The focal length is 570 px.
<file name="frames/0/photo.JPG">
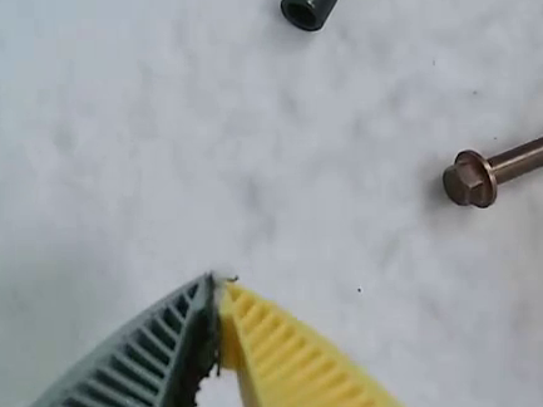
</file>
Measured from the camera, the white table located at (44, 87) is 190 millimeters away.
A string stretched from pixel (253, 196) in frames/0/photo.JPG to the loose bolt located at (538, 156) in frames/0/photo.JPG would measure 90 millimeters.
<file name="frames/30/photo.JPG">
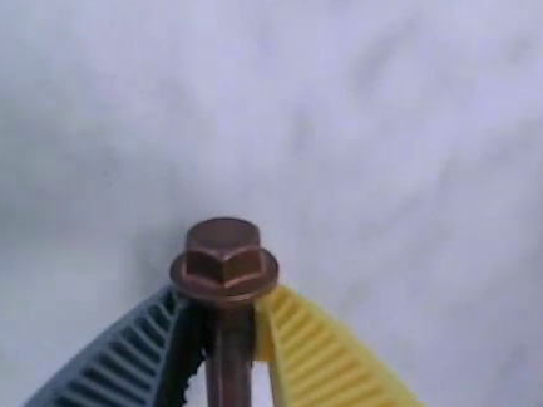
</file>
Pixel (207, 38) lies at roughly 103 millimeters from the camera.
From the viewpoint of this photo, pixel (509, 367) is 148 millimeters away.
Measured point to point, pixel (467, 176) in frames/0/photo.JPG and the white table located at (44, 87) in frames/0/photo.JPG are 141 millimeters apart.
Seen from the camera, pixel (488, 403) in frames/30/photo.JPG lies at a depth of 154 millimeters.
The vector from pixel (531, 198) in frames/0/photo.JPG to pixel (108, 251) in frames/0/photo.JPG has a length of 139 millimeters.
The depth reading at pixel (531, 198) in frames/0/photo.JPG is 193 millimeters.
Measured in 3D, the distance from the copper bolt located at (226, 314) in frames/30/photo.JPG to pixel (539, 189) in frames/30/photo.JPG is 70 millimeters.
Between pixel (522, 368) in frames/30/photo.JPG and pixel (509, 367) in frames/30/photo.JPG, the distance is 3 millimeters.
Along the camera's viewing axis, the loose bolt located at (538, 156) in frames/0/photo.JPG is 182 millimeters out.
